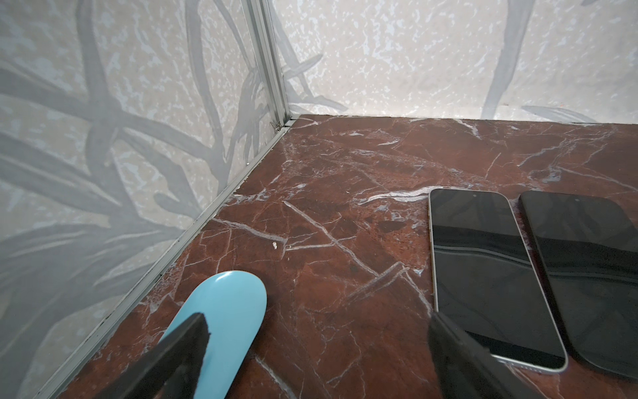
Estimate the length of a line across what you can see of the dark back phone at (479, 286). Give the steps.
Real span ≈ 8.3 cm
Edges: (435, 304), (532, 267)
Span in the image = √((532 - 435)² + (304 - 267)²) = 104 px
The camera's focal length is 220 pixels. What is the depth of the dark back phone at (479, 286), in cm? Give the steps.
Distance = focal length × real span / span in the image = 220 × 8.3 / 104 = 17.6 cm
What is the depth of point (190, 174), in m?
0.34
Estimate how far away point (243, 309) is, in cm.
17.2
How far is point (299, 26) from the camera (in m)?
0.40
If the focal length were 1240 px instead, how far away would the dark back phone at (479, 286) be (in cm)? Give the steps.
Distance = focal length × real span / span in the image = 1240 × 8.3 / 104 = 99.0 cm
